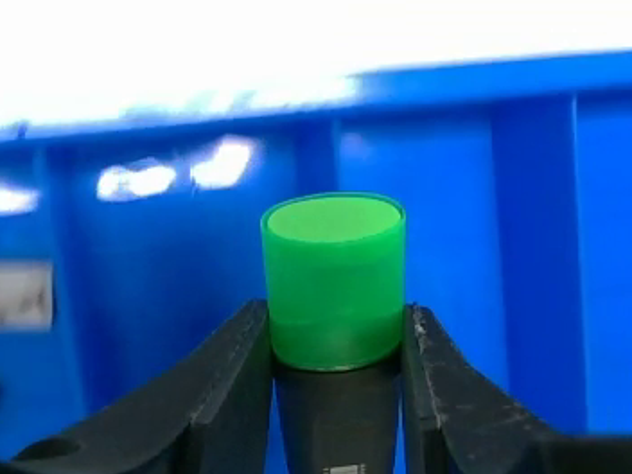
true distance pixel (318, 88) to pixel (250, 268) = 10 cm
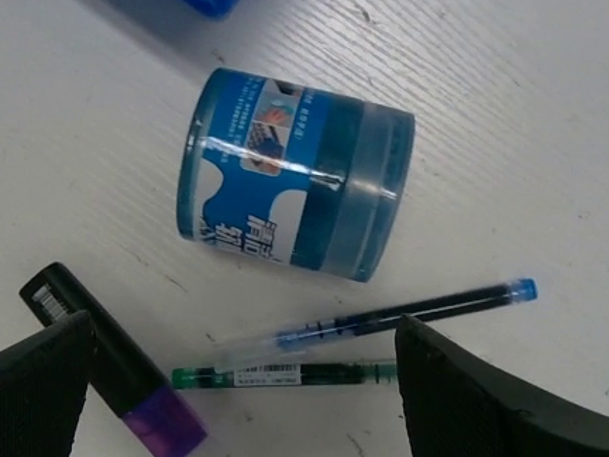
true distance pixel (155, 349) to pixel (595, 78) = 22 cm
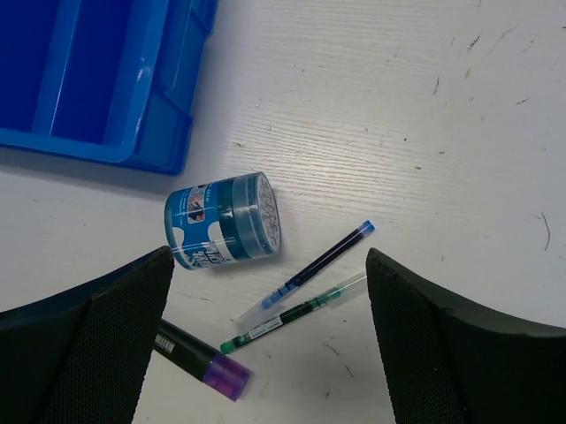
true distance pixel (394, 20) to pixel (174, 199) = 23 cm
